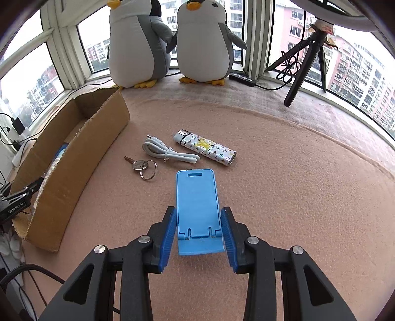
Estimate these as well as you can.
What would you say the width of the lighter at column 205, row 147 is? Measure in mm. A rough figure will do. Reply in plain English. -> The true width of the lighter at column 205, row 147 is 22 millimetres.
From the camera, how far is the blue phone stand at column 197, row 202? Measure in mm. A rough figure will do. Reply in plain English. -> The distance between the lens and the blue phone stand at column 197, row 202 is 123 millimetres.
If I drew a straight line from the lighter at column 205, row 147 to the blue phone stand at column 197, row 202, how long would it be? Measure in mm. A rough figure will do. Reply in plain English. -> The actual distance between the lighter at column 205, row 147 and the blue phone stand at column 197, row 202 is close to 79 millimetres.
